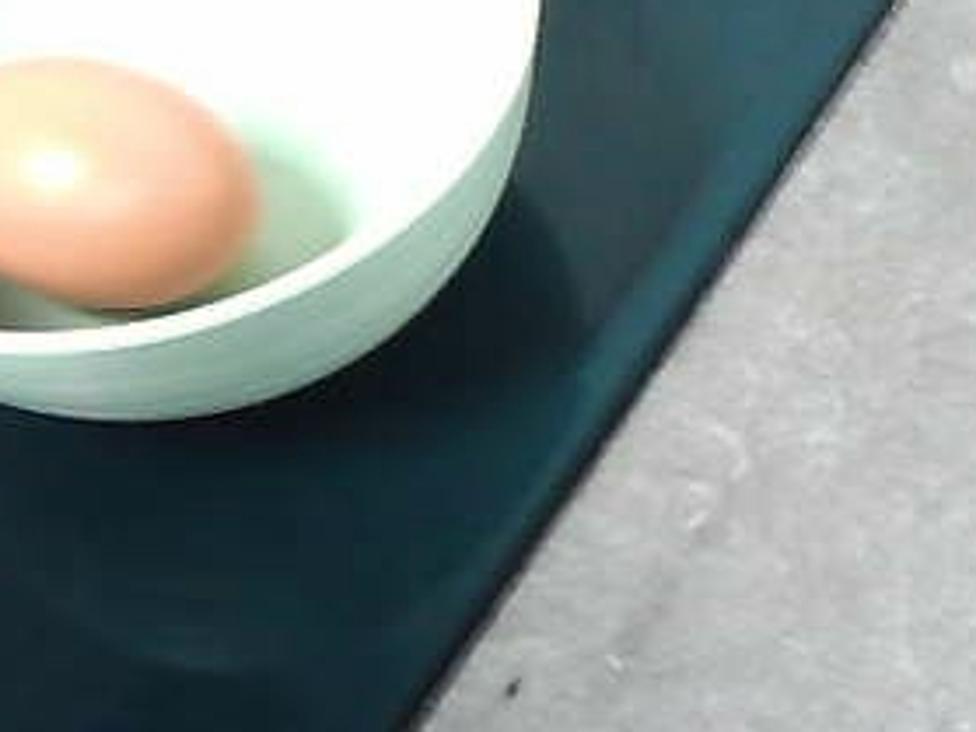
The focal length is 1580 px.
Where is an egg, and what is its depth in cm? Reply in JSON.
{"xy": [85, 180], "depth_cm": 26.4}
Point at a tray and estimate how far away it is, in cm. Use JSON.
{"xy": [85, 677], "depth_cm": 26.2}
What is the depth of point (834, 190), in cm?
31.4
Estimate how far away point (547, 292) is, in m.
0.299
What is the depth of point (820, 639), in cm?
26.8
